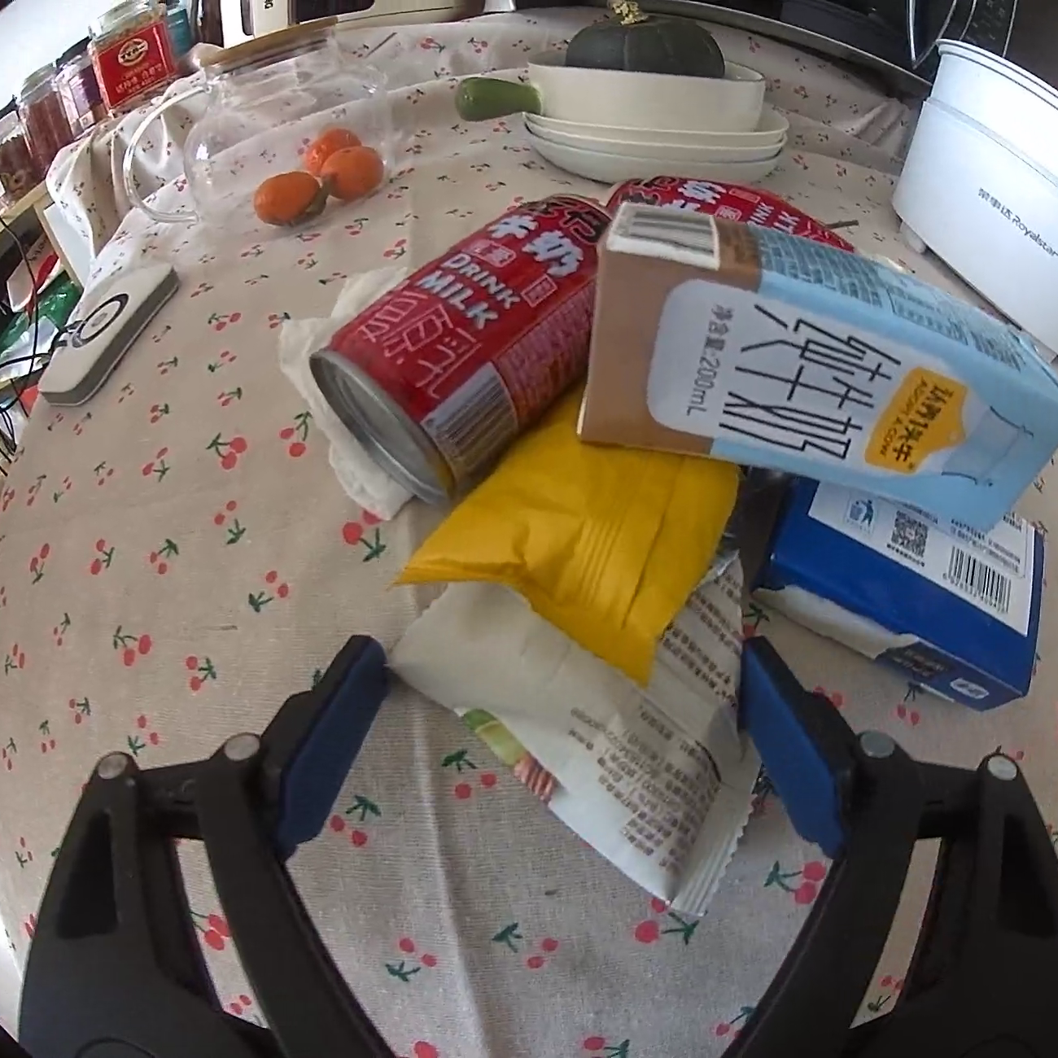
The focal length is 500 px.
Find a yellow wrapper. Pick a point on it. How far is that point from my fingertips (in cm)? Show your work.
Where the fingertips would meet: at (556, 642), depth ≈ 13.1 cm
Yellow wrapper: at (608, 538), depth ≈ 9.9 cm
Forward = object depth − fingertip depth = 9.9 − 13.1 = -3.2 cm
Right of the fingertips ≈ 1.0 cm
Down from the fingertips ≈ -3.0 cm
Straight-line distance = √(forward² + right² + down²) = √((-3.2)² + 1.0² + (-3.0)²) = 4.5 cm
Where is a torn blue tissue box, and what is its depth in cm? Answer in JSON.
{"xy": [933, 596], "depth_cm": 10.0}
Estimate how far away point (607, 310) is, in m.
0.086
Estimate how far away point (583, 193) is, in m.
0.243
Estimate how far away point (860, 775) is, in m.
0.063
